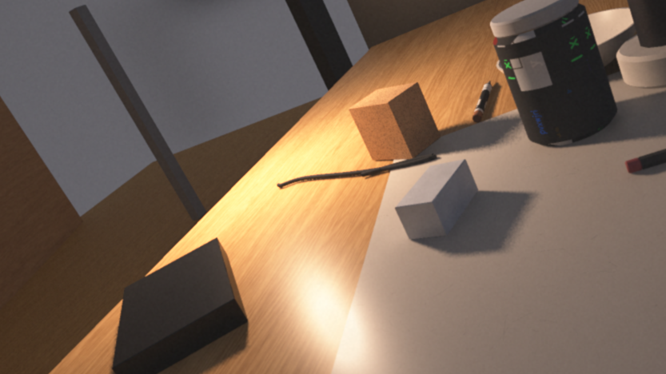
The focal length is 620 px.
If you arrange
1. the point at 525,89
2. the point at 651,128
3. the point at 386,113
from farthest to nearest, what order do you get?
the point at 386,113, the point at 525,89, the point at 651,128

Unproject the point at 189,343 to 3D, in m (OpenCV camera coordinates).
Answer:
(-0.127, 0.138, 0.552)

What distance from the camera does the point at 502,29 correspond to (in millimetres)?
570

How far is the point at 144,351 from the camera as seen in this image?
1.780 ft

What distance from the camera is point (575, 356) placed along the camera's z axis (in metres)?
0.342

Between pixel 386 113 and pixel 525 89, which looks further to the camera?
pixel 386 113

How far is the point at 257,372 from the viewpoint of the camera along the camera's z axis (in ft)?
1.569

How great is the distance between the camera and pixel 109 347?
0.654 m

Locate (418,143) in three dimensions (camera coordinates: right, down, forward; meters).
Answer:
(0.103, -0.053, 0.754)

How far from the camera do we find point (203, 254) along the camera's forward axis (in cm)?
69.9

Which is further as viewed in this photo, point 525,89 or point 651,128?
point 525,89

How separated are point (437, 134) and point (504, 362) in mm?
442

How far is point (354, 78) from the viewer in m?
1.410

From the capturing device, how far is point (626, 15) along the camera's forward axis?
75.9cm

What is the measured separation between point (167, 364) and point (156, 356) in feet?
0.040

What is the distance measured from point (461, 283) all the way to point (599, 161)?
0.588 feet

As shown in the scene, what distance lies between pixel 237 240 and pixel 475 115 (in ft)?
1.085

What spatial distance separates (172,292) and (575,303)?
15.90 inches

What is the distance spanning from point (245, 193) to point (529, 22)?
1.732 feet

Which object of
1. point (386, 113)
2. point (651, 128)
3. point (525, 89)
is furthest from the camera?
point (386, 113)

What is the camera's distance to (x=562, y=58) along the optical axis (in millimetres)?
555

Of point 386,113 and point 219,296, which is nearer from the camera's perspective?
point 219,296

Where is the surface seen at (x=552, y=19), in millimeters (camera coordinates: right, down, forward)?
(192, -147, 547)
